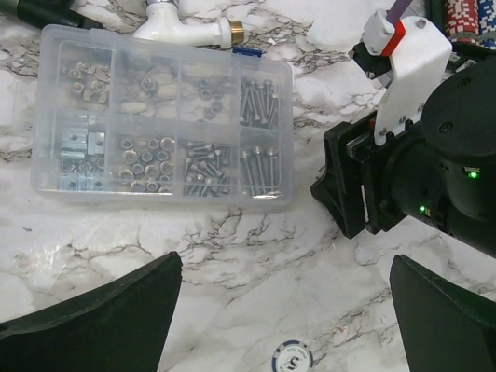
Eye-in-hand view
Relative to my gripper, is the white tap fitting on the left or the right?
left
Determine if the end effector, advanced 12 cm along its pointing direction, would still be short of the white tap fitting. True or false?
True.
